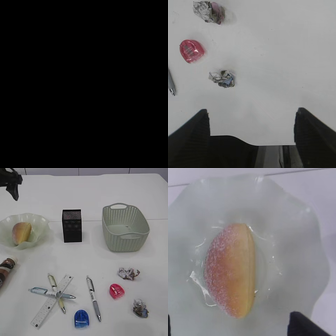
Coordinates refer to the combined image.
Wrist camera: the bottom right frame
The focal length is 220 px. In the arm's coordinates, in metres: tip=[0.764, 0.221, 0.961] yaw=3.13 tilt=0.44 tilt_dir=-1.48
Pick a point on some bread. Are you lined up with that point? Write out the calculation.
Bread: pixel (231, 276)
Spot straight below the gripper: (232, 304)
Offset right in the image: about -0.001 m
Offset up in the image: about 0.032 m
Image right, in the arm's axes = (cos(yaw), sin(yaw)) = (cos(3.13), sin(3.13)) = (-1.000, 0.012)
Image up, in the arm's axes = (-sin(yaw), cos(yaw)) = (-0.012, -1.000)
Move = offset right * image right + offset up * image up = -0.001 * (-1.000, 0.012) + 0.032 * (-0.012, -1.000) = (0.001, -0.032) m
Target = tip + move = (0.764, 0.221) + (0.001, -0.032) = (0.765, 0.189) m
Distance to move = sqrt(0.001^2 + (-0.032)^2) = 0.032 m
Lined up (within 0.02 m)? 0.032 >= 0.02, so no
